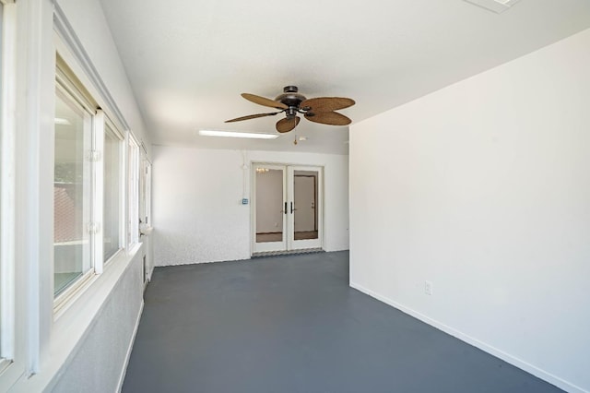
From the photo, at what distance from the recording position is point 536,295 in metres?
2.20

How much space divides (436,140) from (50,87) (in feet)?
9.93

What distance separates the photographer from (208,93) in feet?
9.84

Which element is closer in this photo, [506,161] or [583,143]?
[583,143]

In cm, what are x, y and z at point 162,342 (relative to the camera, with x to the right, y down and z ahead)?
(-121, 133, 273)

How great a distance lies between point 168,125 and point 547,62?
420cm

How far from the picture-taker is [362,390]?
2.04m

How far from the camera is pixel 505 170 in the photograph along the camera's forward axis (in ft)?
7.91

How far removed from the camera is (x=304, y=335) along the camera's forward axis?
9.41ft

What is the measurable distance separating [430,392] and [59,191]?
8.19 feet

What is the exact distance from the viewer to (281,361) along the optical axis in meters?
2.42

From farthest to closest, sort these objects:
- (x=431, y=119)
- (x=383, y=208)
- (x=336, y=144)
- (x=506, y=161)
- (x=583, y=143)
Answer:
(x=336, y=144) > (x=383, y=208) > (x=431, y=119) > (x=506, y=161) > (x=583, y=143)

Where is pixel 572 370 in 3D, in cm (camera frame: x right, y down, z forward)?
(186, 117, 201)

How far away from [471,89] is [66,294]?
3248 mm

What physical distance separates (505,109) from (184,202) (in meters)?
5.31

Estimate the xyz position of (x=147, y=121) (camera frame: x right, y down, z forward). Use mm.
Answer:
(-1986, -1009, 4020)

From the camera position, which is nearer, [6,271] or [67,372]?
[6,271]

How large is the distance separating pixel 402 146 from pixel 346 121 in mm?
955

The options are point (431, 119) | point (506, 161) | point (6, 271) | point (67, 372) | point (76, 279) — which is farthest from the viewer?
point (431, 119)

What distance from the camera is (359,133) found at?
4.18 meters

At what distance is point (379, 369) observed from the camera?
2.29 meters

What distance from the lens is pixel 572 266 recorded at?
79.7 inches

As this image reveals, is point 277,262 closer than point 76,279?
No
